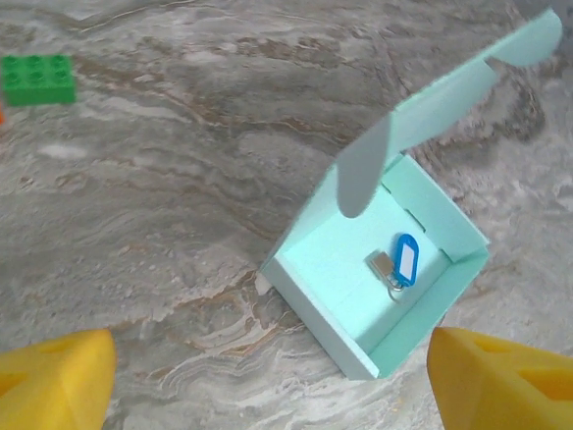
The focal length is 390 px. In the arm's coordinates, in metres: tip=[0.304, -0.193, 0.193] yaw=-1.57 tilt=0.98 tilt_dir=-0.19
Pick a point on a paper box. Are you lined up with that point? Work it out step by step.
Paper box: pixel (343, 303)
Spot straight below the gripper: (195, 393)
Gap right in the picture ≈ 0.106 m
Gap up in the picture ≈ 0.063 m
Picture right, in the arm's axes = (cos(yaw), sin(yaw)) = (cos(-1.57), sin(-1.57)) = (0.001, -1.000)
Picture up, in the arm's axes = (-sin(yaw), cos(yaw)) = (1.000, 0.001)
Move = gap right × picture right + gap up × picture up = 0.106 × (0.001, -1.000) + 0.063 × (1.000, 0.001) = (0.063, -0.106) m
Goal = tip + move = (0.304, -0.193) + (0.063, -0.106) = (0.367, -0.299) m
Distance to move = √(0.063² + (-0.106)²) = 0.123 m
Lined up (within 0.02 m)? 0.123 ≥ 0.02, so no
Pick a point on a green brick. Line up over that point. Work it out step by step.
Green brick: pixel (34, 79)
Spot straight below the gripper: (195, 393)
Gap right in the picture ≈ -0.140 m
Gap up in the picture ≈ 0.206 m
Picture right, in the arm's axes = (cos(yaw), sin(yaw)) = (cos(-1.57), sin(-1.57)) = (0.001, -1.000)
Picture up, in the arm's axes = (-sin(yaw), cos(yaw)) = (1.000, 0.001)
Move = gap right × picture right + gap up × picture up = -0.140 × (0.001, -1.000) + 0.206 × (1.000, 0.001) = (0.206, 0.140) m
Goal = tip + move = (0.304, -0.193) + (0.206, 0.140) = (0.510, -0.053) m
Distance to move = √(0.206² + 0.140²) = 0.249 m
Already lined up (within 0.02 m)? 0.249 ≥ 0.02, so no
